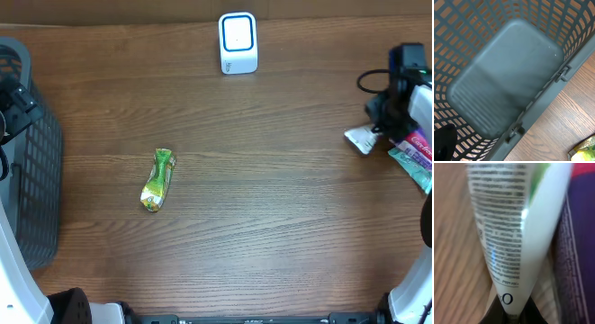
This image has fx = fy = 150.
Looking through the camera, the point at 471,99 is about 0.478m away.
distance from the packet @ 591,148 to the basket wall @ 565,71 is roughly 0.307m
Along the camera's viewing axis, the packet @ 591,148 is 0.374m out.
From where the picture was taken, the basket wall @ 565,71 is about 0.187m away.
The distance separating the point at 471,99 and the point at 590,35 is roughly 0.392m.
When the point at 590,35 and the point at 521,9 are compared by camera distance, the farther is the point at 521,9.
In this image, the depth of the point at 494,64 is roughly 0.484m.
